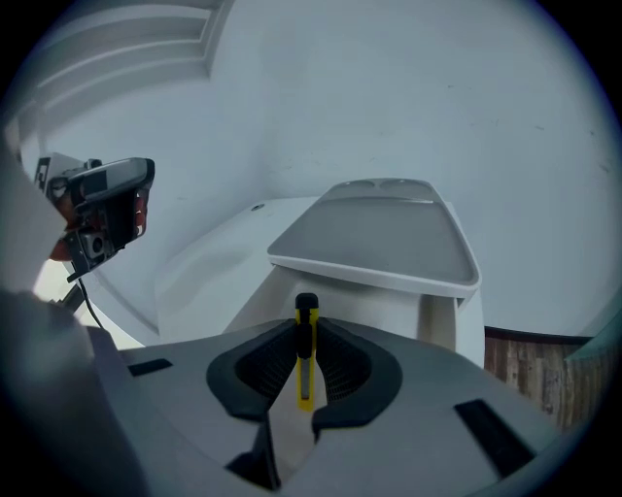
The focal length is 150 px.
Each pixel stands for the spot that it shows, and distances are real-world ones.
### From the spot at (246, 171), how far is the spot at (357, 244)?
876 mm

### How far does the spot at (222, 260) sit from the spot at (431, 272)?
399 mm

### Depth-wise, which is further back, the spot at (246, 171) or the spot at (282, 350)?
the spot at (246, 171)

### Distance of the spot at (431, 272) from the lens?
86 mm

### Who's closer to the camera, the spot at (222, 260) or the spot at (415, 328)?
the spot at (415, 328)

### Say the depth of the spot at (357, 244).
131 mm

### What distance is the spot at (299, 285) from the camera at?
198 mm

### Distance, the spot at (282, 350) to the spot at (415, 328)?
134 mm

